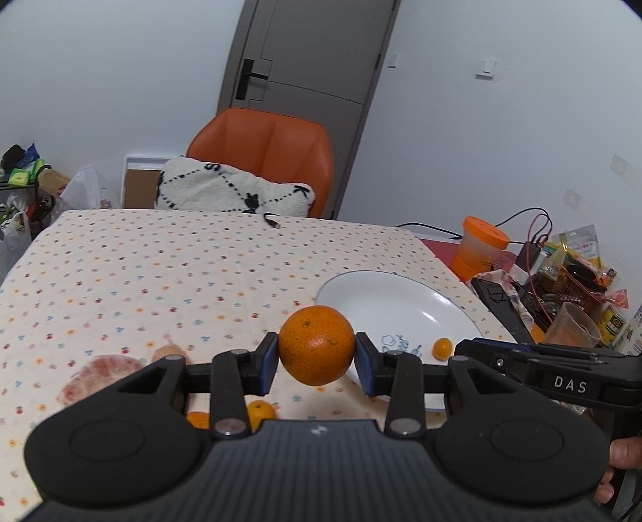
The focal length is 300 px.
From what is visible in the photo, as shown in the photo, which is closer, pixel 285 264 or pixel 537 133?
pixel 285 264

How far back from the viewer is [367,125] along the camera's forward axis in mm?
1678

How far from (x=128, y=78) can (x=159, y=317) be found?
5.173 feet

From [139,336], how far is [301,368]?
0.20m

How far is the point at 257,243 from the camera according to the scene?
0.45 m

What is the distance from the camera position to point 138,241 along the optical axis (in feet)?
1.21

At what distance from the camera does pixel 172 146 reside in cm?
141.6

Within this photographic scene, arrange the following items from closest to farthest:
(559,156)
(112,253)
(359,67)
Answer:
(112,253)
(559,156)
(359,67)

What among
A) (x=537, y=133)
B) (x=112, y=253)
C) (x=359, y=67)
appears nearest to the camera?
(x=112, y=253)

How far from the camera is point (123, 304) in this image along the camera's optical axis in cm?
26.7

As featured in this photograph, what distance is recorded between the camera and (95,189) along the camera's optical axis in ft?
3.79

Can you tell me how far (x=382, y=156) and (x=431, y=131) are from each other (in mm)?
391

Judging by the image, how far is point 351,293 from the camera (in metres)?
0.35

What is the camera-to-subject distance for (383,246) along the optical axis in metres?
0.55

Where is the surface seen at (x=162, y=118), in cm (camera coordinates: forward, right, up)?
(130.5, -84.1, 80.7)

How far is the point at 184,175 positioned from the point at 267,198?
255mm

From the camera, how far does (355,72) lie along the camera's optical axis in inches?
58.92

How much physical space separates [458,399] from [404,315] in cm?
29.9

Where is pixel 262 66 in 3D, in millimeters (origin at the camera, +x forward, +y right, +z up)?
(1325, -303, 1089)

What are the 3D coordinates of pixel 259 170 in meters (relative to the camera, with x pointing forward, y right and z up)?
(0.937, -0.194, 0.320)

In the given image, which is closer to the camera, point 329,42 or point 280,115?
point 280,115

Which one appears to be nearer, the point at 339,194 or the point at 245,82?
the point at 245,82

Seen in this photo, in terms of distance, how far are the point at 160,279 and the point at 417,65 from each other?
61.91 inches
